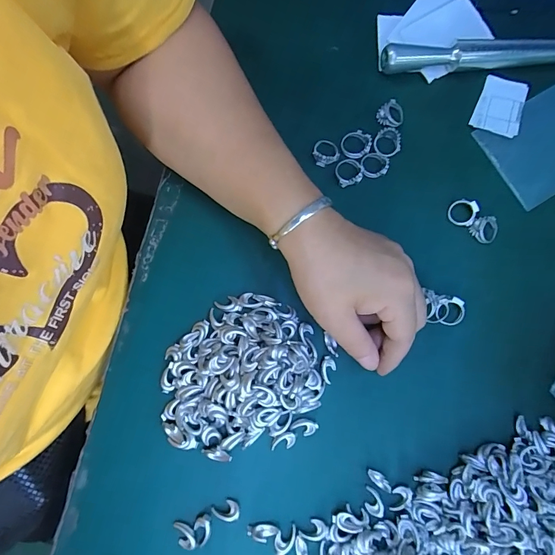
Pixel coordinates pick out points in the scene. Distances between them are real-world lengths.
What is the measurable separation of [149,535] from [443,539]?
7.98 inches

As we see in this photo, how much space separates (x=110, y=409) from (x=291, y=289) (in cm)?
15.9

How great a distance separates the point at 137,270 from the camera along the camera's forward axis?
11.32 inches

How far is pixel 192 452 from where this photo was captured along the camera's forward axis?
0.874ft

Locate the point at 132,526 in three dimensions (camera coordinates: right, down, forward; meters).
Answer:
(-0.101, 0.173, 0.259)

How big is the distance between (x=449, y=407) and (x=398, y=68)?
0.905ft

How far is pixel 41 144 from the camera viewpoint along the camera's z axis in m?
0.158

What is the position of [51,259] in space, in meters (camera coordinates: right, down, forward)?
(-0.111, -0.009, 0.182)

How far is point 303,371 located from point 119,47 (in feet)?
0.796

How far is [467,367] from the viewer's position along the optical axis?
0.953 feet

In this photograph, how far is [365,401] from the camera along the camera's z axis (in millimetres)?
283

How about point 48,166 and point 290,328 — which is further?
point 290,328

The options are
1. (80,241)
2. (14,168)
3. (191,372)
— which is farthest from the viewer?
(191,372)

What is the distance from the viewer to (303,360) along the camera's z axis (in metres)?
0.271

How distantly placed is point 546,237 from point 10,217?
1.190 feet

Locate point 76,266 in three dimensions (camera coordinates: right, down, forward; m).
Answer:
(-0.106, -0.006, 0.194)

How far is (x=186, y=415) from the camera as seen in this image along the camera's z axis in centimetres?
26.7

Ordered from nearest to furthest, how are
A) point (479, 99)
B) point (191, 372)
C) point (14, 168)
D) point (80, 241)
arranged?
point (14, 168)
point (80, 241)
point (191, 372)
point (479, 99)

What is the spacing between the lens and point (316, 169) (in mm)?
310

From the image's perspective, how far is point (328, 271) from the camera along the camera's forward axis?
0.757 feet

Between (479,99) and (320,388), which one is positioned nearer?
(320,388)

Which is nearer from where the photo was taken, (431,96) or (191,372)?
(191,372)

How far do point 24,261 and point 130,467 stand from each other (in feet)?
0.555
